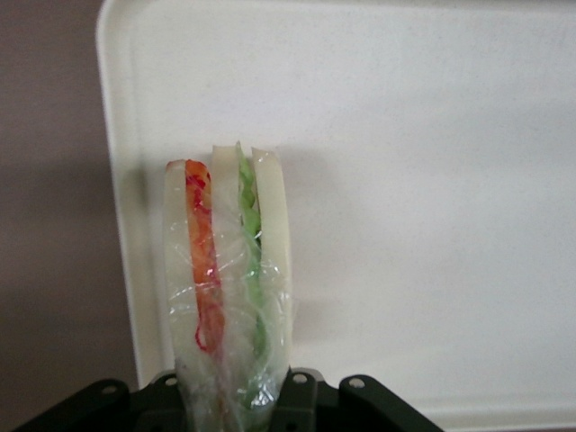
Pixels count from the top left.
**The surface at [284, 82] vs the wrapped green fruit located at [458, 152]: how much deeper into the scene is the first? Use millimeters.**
I can't see the wrapped green fruit here.

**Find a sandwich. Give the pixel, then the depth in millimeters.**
[229, 288], 125 mm

